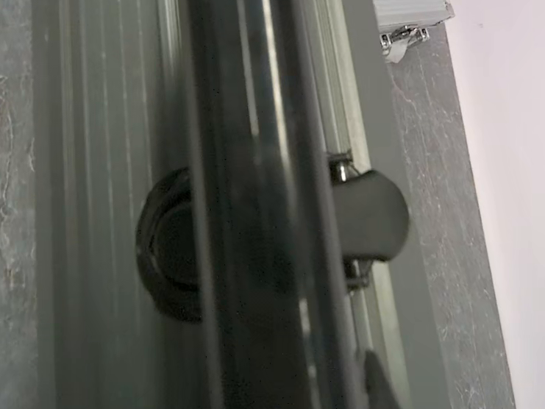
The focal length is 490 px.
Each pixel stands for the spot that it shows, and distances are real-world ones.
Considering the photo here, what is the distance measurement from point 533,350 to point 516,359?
2.3cm

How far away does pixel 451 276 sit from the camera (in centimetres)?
56.2

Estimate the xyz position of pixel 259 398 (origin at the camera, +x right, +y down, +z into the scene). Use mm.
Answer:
(-1, 18, 55)

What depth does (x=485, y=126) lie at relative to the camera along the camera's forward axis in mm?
650

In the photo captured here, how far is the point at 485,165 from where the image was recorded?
0.650 m

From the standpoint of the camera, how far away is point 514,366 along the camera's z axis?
2.046 ft

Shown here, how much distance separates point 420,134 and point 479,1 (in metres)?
0.249

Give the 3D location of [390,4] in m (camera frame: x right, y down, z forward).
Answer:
(0.112, -0.176, 0.436)

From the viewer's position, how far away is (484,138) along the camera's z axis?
652 mm

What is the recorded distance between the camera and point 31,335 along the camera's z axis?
0.253 meters

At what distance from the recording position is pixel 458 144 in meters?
0.640

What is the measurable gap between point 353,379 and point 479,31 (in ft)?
2.323

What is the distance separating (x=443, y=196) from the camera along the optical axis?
0.582 metres

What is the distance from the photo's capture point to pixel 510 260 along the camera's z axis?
628mm

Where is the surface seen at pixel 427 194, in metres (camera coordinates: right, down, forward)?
(0.176, -0.014, 0.557)
